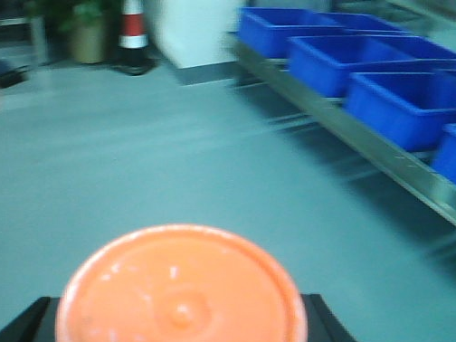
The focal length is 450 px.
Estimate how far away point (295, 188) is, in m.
1.990
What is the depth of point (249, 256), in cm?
10.4
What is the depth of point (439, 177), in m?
1.428
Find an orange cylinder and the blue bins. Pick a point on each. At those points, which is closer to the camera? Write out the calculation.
Orange cylinder: pixel (181, 339), depth ≈ 9.1 cm
Blue bins: pixel (400, 103), depth ≈ 154.6 cm
Depths: 9.1 < 154.6
Closer to the camera: orange cylinder
